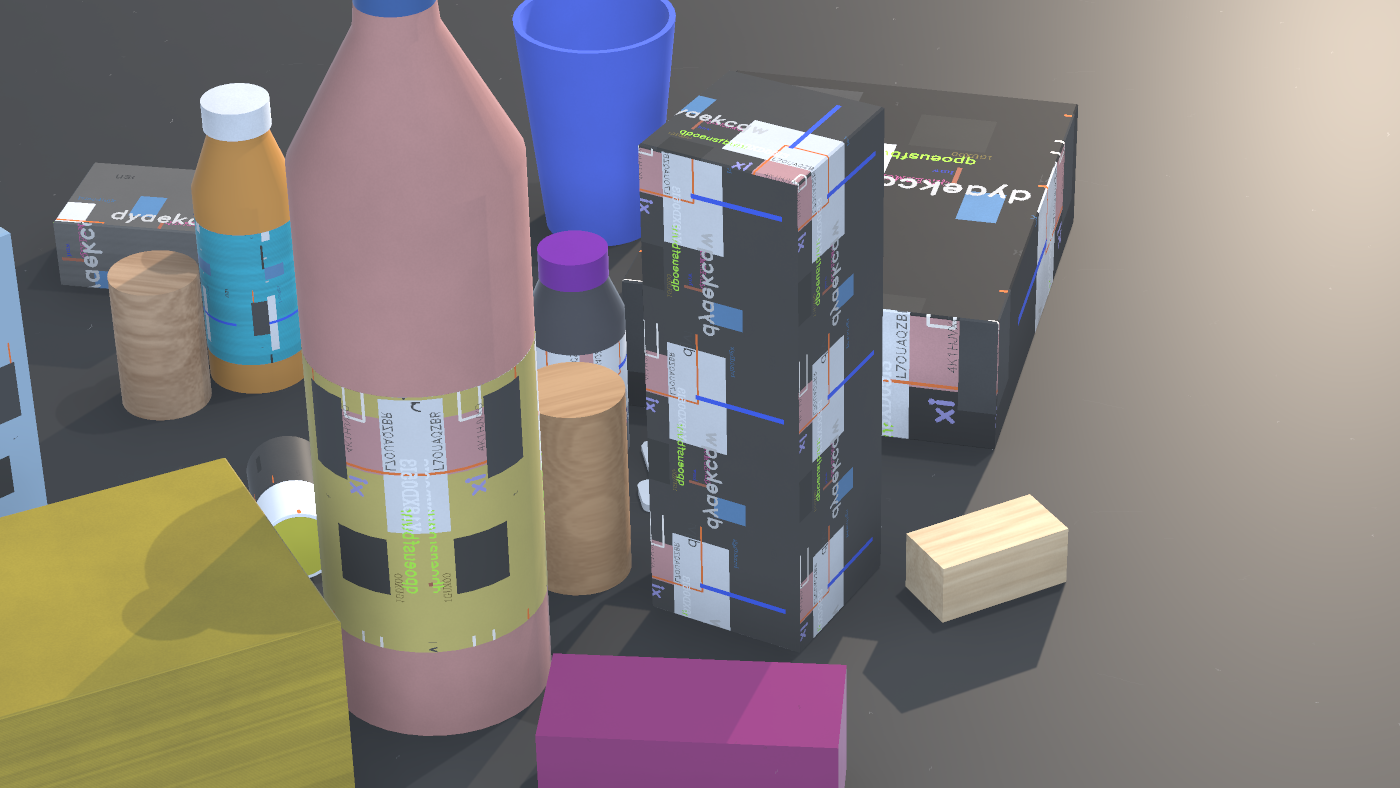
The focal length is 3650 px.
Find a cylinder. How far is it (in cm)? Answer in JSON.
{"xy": [584, 477], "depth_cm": 146.8}
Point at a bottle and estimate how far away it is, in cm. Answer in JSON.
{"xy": [245, 245], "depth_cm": 159.6}
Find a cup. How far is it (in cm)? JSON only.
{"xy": [594, 105], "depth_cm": 169.5}
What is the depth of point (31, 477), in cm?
143.4
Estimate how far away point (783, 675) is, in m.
1.365
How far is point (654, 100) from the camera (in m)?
1.709
